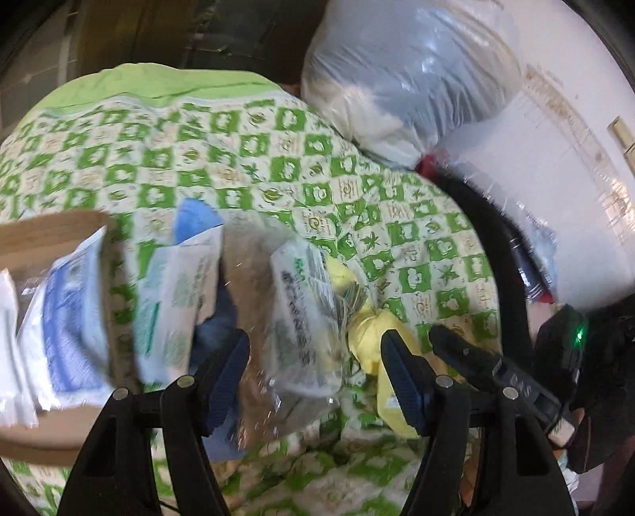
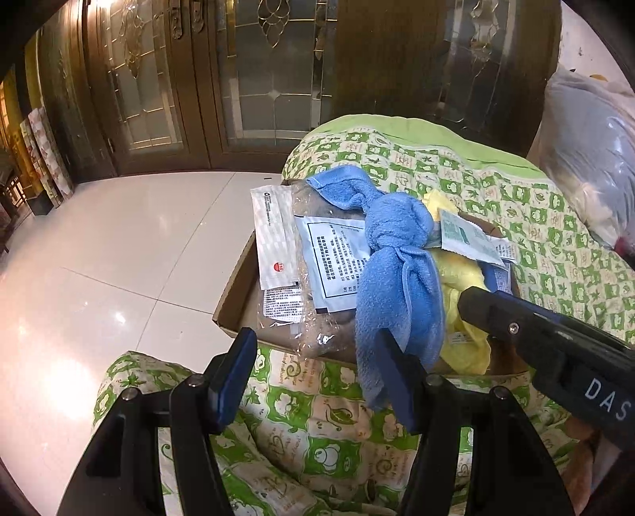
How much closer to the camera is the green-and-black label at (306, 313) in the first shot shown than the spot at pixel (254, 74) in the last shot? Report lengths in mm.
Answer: 592 millimeters
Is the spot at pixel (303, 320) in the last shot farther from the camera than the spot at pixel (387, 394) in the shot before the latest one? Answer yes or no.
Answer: no
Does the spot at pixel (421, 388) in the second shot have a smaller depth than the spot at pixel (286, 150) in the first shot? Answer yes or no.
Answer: yes
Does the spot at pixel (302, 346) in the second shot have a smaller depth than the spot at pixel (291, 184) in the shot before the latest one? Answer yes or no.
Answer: yes
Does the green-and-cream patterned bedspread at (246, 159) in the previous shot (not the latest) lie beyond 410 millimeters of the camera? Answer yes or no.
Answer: no
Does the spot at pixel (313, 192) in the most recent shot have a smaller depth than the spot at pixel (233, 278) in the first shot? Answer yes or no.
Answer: no
